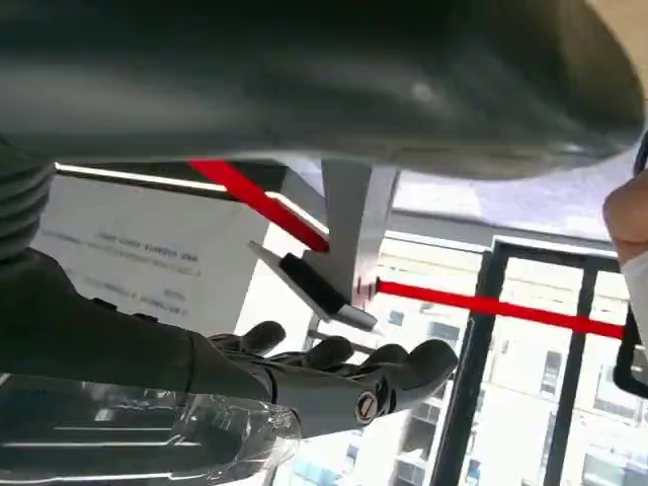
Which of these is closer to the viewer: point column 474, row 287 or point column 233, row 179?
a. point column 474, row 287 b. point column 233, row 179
b
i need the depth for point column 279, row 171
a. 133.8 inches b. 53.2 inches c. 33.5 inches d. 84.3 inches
a
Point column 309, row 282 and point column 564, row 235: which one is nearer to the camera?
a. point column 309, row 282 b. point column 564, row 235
a
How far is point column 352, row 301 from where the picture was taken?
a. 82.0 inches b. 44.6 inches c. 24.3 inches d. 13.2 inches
b
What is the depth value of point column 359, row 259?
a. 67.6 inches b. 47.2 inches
b
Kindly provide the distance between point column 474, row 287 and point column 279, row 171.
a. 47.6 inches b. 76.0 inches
b
